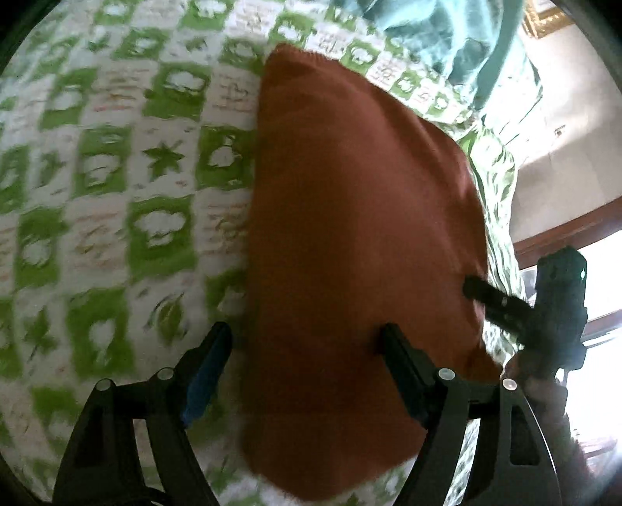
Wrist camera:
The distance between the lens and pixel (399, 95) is 8.9in.
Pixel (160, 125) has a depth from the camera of 4.1in.
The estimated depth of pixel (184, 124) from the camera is 4.4in.
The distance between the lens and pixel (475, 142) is 13.5in.
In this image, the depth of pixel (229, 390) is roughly 4.4in.
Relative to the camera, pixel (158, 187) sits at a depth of 4.3in.
